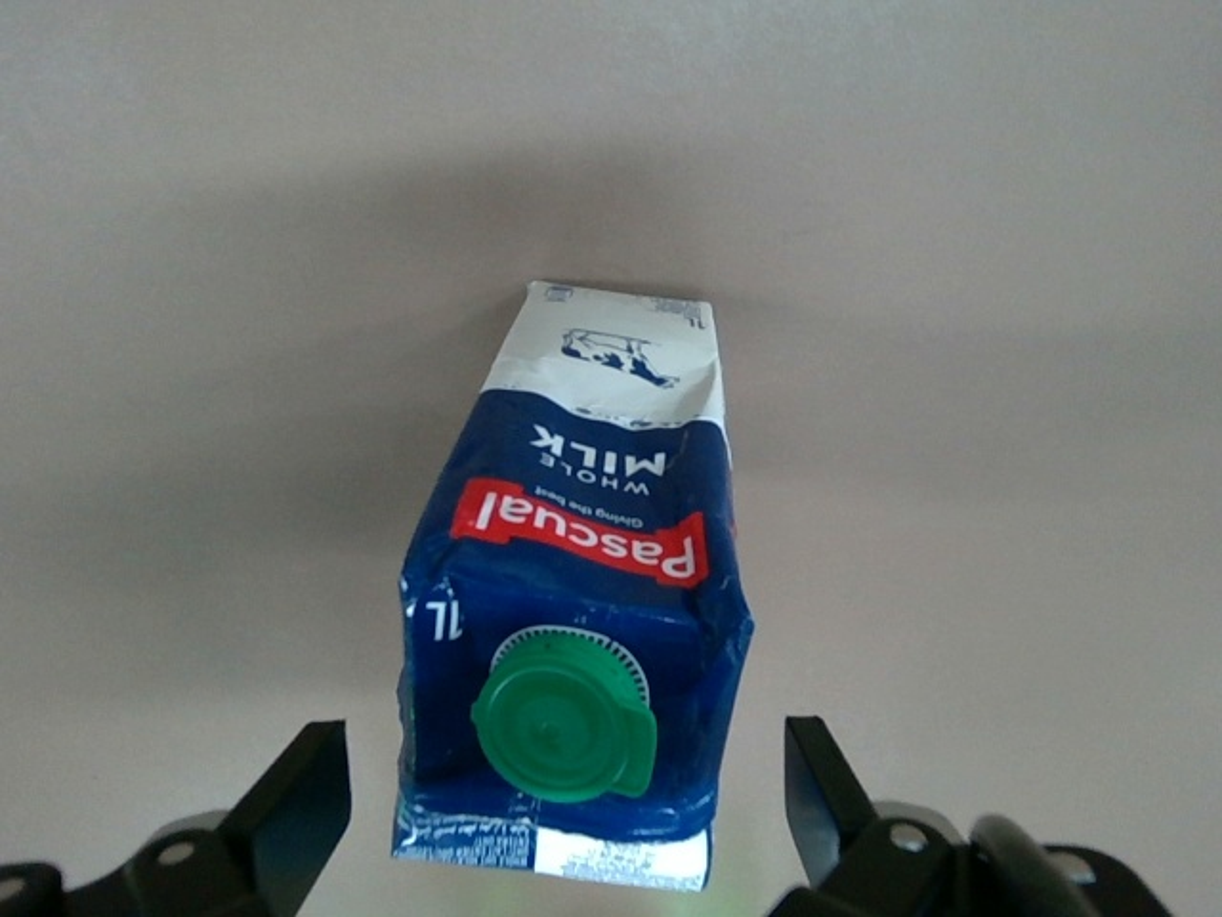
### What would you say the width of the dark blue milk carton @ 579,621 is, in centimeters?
Somewhere near 6.7 cm.

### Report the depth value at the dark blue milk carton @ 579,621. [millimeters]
The depth is 142 mm.

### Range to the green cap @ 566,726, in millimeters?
Somewhere near 136 mm.

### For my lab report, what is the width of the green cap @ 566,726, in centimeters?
3.3 cm wide.

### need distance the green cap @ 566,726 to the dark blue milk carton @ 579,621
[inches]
That's roughly 0.8 in.

